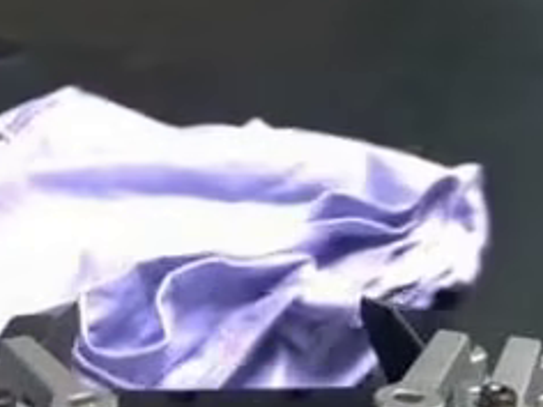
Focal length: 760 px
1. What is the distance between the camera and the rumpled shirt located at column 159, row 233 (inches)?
Estimated at 11.8 in.
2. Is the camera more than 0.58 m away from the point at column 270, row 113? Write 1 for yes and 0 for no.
0
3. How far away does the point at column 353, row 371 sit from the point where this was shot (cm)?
Around 27.5 cm.
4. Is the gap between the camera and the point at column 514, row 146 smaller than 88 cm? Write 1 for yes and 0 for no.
1
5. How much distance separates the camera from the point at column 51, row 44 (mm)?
That's 580 mm.
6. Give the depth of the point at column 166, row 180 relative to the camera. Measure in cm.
That's 32.2 cm.
